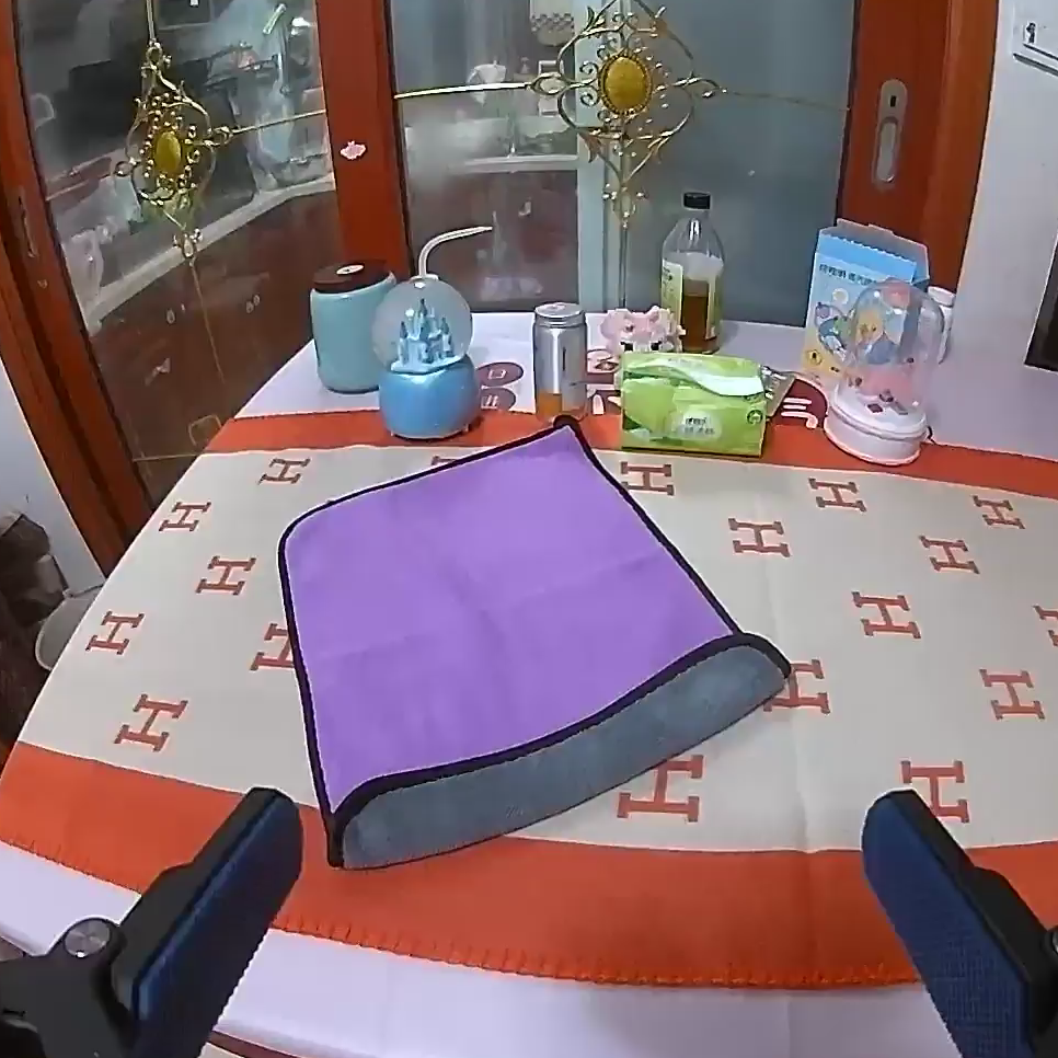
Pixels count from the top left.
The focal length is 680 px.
| the purple towel seen at <467, 696> camera distance | 425 mm |
| the purple towel seen at <467, 696> width | 292 mm |
| the metal can seen at <558, 325> camera depth | 598 mm |
